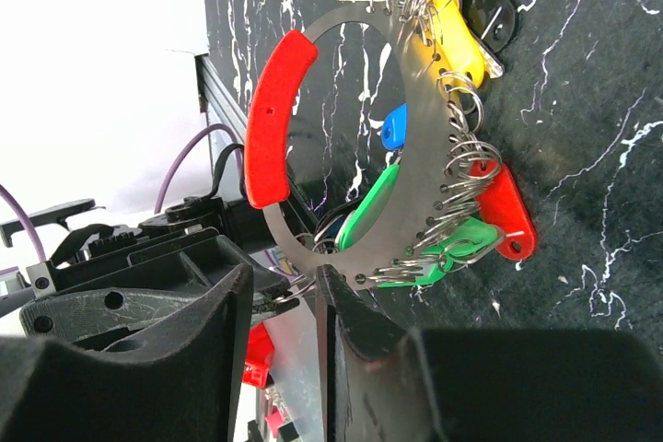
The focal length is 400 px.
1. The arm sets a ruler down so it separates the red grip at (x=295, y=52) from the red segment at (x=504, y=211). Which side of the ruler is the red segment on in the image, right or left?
right
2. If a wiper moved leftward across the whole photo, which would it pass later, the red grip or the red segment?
the red grip
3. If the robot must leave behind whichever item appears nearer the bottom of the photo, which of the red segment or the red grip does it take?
the red grip
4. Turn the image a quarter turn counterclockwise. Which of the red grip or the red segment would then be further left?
the red grip
